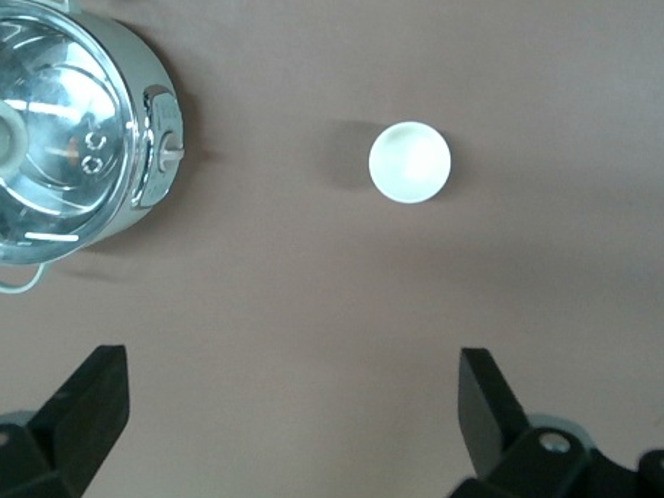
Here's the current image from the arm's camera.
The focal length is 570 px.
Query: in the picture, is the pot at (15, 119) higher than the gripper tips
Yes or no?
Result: yes
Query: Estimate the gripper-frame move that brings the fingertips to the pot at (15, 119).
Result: left by 253 mm, then up by 74 mm, then forward by 313 mm
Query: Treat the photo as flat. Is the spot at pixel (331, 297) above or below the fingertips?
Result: above
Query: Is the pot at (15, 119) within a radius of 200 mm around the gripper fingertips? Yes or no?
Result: no
